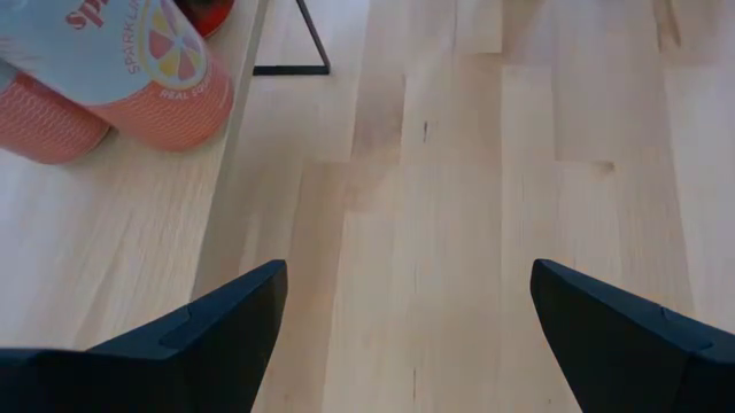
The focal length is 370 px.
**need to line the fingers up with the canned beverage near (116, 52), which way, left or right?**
Left.

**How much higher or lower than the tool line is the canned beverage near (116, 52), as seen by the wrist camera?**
Up by 6 cm.

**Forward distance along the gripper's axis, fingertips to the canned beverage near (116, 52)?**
6 cm.

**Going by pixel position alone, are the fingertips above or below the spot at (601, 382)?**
Above.

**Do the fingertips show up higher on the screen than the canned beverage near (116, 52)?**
No.

